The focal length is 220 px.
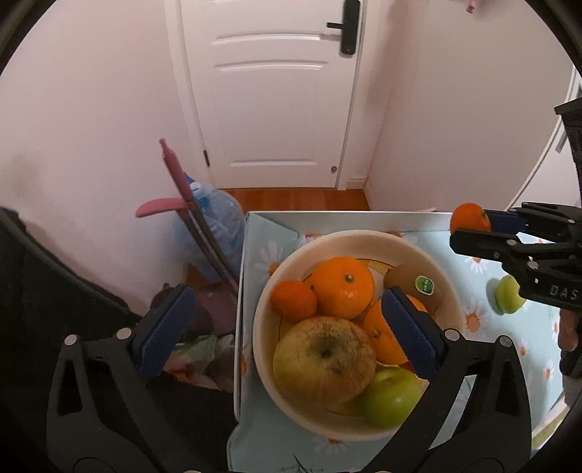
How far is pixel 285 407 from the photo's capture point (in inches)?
4.76

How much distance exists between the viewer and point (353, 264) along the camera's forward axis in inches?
7.20

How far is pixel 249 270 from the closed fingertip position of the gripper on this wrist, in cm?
6.3

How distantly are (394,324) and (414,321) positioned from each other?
0.02 meters

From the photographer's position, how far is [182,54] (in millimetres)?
681

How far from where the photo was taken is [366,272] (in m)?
0.18

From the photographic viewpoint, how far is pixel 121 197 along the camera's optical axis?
0.54 metres

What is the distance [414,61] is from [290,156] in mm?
809

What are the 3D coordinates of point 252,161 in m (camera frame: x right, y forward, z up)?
(-0.206, 1.205, 0.343)

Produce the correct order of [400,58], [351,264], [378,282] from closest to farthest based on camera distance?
[351,264], [378,282], [400,58]

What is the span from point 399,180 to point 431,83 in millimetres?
466

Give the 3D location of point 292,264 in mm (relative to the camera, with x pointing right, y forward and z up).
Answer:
(3, 200, -37)

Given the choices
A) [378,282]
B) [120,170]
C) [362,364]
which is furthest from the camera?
[120,170]

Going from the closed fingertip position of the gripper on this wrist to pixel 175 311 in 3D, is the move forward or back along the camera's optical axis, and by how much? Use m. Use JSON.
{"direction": "back", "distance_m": 0.046}

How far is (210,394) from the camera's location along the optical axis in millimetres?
319

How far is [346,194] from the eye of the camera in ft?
4.47

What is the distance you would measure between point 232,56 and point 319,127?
550 millimetres

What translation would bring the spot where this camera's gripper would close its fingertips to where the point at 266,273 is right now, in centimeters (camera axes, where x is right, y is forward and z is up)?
(-2.1, 6.9, -1.2)

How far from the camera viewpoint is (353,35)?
65.1cm

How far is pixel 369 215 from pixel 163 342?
221 millimetres

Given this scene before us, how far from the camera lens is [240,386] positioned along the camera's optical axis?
0.428 ft

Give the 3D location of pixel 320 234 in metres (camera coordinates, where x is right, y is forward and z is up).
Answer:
(0.035, 0.254, -0.013)

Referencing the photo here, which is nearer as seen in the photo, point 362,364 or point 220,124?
point 362,364

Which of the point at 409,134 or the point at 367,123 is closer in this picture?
the point at 409,134

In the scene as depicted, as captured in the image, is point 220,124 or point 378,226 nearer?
point 378,226

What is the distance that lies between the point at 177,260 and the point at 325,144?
940mm

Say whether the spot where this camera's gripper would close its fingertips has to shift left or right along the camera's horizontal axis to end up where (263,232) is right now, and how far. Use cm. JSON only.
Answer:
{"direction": "left", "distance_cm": 2.5}
